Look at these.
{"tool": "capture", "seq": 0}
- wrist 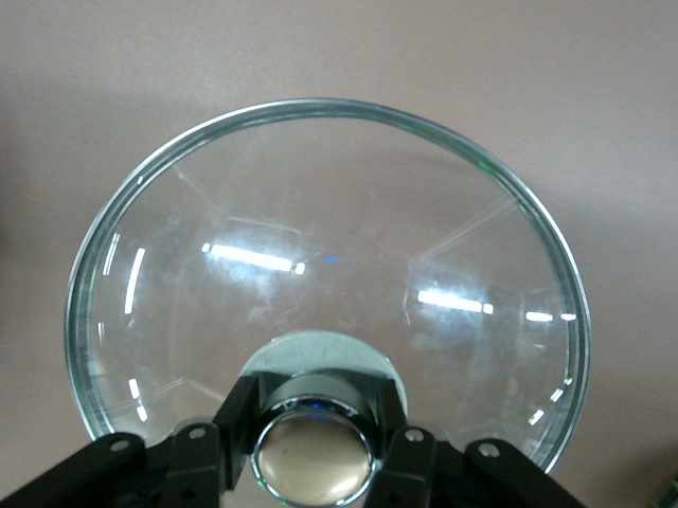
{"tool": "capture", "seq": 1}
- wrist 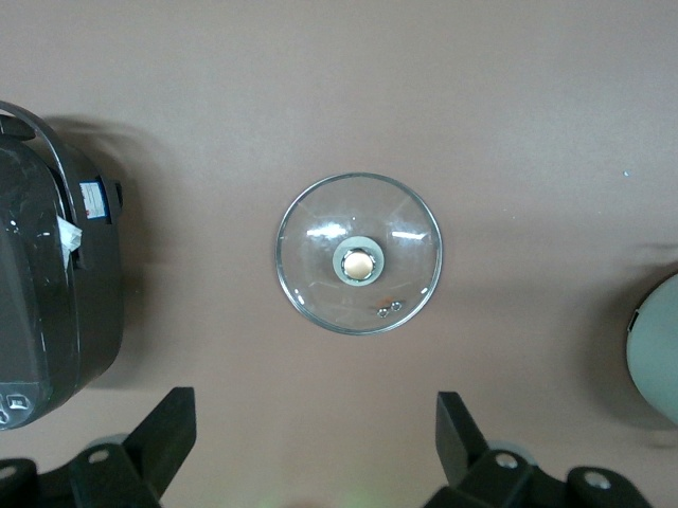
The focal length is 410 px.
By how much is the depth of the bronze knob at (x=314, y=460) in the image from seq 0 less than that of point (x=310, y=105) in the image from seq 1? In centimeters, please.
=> 43 centimeters
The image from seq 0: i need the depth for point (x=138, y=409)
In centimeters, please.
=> 22 centimeters
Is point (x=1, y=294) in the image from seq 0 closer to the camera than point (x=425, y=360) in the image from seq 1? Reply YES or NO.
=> YES
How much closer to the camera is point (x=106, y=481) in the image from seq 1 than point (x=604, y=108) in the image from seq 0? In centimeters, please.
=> 23 centimeters
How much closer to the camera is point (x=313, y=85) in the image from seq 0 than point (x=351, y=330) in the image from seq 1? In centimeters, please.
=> 29 centimeters
